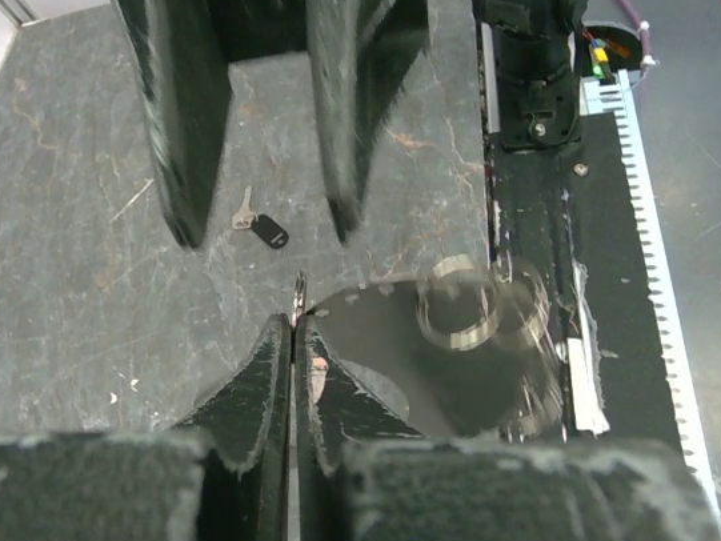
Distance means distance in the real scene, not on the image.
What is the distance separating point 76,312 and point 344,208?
0.559 m

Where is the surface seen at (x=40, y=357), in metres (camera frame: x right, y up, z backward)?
(-0.333, -0.091, -0.569)

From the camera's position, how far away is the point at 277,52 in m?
0.174

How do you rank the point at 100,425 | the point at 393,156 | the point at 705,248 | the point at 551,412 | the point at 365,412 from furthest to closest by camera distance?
the point at 393,156 > the point at 100,425 > the point at 705,248 > the point at 551,412 > the point at 365,412

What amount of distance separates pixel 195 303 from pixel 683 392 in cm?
41.4

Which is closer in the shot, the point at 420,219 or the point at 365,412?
the point at 365,412

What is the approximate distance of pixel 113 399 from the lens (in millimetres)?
530

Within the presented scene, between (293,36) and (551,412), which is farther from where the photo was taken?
(551,412)

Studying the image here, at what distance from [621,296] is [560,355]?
0.222ft

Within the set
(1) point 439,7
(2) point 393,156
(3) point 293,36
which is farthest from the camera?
(1) point 439,7

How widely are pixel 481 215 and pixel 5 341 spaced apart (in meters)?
0.512

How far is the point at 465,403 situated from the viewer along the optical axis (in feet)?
1.500

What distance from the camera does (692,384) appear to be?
43.6cm

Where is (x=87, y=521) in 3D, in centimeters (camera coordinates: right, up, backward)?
(-1.5, -1.3, -3.0)

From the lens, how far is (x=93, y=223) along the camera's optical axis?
2.081ft

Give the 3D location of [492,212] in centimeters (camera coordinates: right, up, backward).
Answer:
(11.8, 5.3, -53.6)

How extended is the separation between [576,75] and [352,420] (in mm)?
564

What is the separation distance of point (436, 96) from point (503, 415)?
331 mm

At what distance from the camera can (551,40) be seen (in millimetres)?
521

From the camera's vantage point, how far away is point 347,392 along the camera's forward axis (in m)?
0.095

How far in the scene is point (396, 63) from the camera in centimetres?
15.6

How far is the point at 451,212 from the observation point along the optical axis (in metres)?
0.541

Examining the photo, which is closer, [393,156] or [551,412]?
[551,412]
